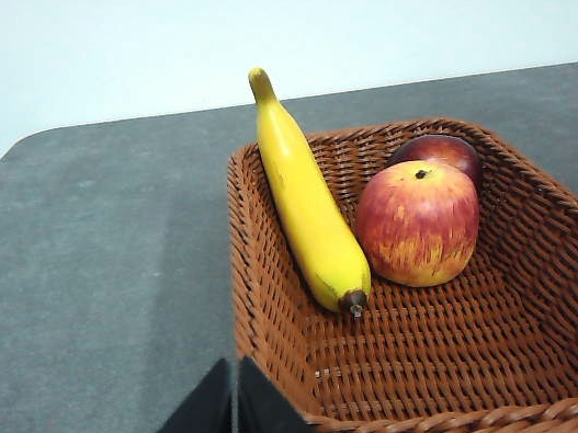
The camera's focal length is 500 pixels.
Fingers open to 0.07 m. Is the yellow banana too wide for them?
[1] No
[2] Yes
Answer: 1
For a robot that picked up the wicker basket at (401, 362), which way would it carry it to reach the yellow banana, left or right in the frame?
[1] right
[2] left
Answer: 2
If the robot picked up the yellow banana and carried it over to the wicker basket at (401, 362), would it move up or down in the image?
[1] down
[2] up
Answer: 1
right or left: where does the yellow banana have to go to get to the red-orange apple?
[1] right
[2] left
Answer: 1
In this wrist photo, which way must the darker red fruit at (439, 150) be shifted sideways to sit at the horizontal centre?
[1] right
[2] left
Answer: 2
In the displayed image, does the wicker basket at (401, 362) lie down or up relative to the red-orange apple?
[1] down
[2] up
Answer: 1
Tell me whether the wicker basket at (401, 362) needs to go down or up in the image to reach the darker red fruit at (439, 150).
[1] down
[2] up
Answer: 2
